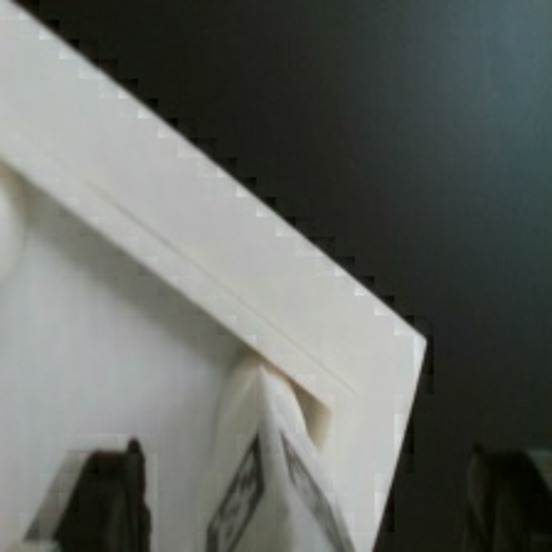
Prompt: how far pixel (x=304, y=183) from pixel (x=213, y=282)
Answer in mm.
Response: 51 millimeters

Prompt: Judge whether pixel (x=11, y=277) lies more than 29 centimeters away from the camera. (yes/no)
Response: no

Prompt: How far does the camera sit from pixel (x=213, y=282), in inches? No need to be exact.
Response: 5 inches

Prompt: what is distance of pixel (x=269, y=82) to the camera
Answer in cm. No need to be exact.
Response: 16 centimeters

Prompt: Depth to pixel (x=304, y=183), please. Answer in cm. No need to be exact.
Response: 16 centimeters

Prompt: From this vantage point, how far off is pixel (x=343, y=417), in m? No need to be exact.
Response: 0.14 meters

